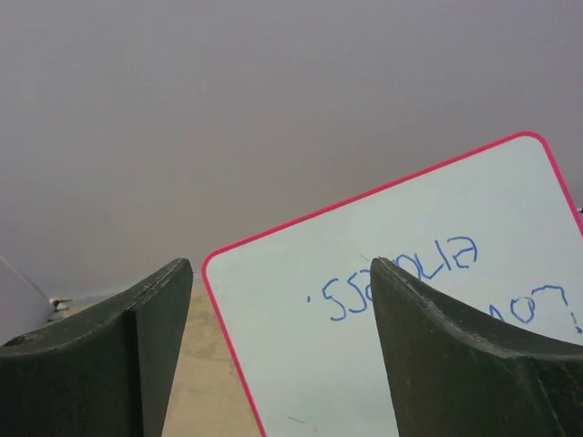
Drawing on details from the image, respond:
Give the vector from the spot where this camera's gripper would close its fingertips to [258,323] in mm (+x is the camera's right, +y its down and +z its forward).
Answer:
(-34, 103, 303)

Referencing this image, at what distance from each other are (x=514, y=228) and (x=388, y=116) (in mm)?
239

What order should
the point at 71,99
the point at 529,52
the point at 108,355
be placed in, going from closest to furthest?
1. the point at 108,355
2. the point at 529,52
3. the point at 71,99

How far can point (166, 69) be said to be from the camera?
568 mm

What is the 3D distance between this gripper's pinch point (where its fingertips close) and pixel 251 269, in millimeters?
313

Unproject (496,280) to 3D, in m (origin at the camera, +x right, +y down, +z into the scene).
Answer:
(0.228, 0.069, 0.441)

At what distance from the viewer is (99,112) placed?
0.625m

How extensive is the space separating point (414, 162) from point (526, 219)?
0.718 feet

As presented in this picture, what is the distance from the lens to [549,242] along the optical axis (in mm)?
440

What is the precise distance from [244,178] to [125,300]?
59.2cm

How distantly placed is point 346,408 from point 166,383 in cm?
37.6

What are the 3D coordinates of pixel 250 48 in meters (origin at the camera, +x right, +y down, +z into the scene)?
(-0.057, -0.231, 0.539)

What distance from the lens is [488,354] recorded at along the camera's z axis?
0.212 feet

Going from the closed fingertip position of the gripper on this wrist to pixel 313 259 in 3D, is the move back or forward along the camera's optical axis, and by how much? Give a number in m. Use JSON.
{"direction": "forward", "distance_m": 0.304}

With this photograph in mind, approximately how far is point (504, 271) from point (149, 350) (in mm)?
436

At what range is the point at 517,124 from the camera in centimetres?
57.5

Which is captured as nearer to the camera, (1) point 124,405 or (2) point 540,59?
(1) point 124,405

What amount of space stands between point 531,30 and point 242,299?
48.3cm

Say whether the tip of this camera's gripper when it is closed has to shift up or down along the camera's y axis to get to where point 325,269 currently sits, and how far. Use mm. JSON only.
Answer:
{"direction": "down", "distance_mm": 40}

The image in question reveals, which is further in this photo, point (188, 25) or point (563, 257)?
point (188, 25)

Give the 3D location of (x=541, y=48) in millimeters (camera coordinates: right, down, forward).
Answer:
(317, -216, 507)

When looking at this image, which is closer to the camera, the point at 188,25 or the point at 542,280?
the point at 542,280

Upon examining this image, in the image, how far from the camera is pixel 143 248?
82.6 centimetres

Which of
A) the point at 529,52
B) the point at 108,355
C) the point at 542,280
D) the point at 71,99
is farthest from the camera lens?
the point at 71,99

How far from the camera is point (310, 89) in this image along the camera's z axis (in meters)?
0.568

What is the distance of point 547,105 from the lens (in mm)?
553

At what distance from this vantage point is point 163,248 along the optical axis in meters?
0.820
